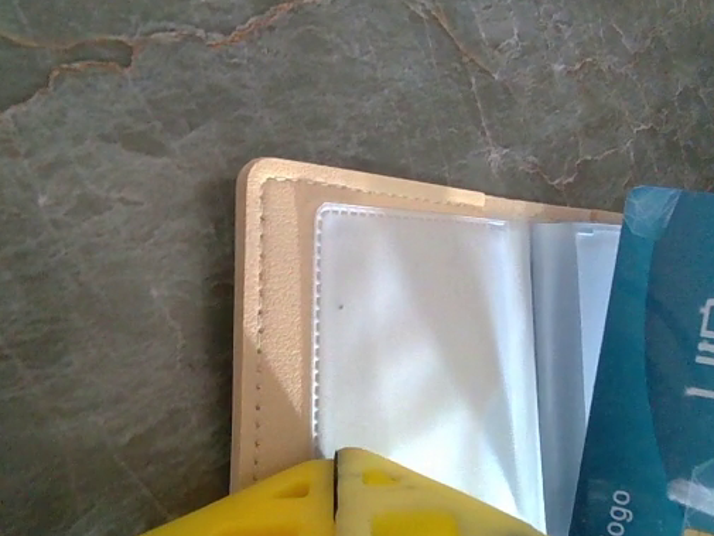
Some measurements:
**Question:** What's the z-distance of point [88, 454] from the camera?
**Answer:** 78 mm

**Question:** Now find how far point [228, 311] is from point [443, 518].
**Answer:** 46 mm

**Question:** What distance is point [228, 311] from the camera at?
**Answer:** 92 mm

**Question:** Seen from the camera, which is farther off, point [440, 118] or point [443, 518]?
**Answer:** point [440, 118]

